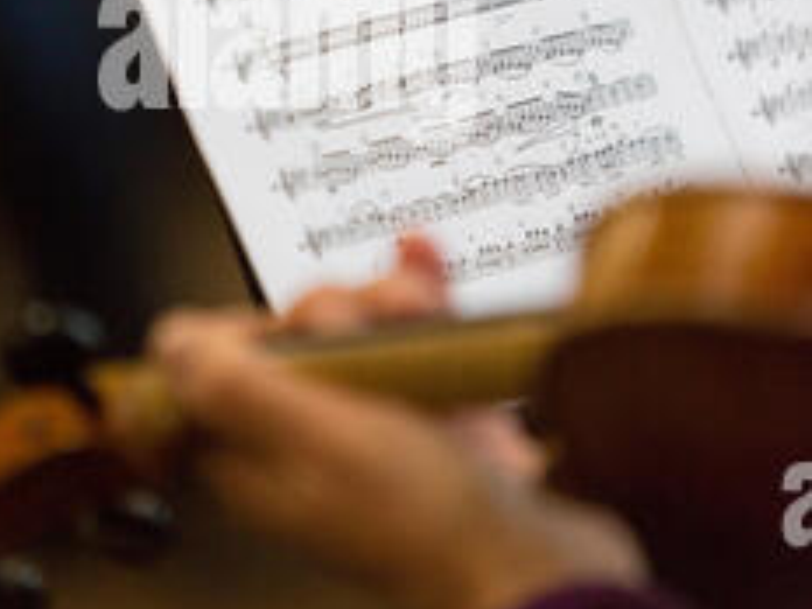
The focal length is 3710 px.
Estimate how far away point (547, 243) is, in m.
1.044
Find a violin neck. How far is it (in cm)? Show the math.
Pixel: (355, 369)
Endpoints: (106, 411), (558, 334)
Apparent size = sqrt((558 - 106)**2 + (411 - 334)**2) = 459 px
Physical size ~ 11.9 cm
Depth = focal length * physical size / apparent size = 3710 * 11.9 / 459 = 96.2 cm
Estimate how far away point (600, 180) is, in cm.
105.5
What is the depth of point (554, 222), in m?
1.047
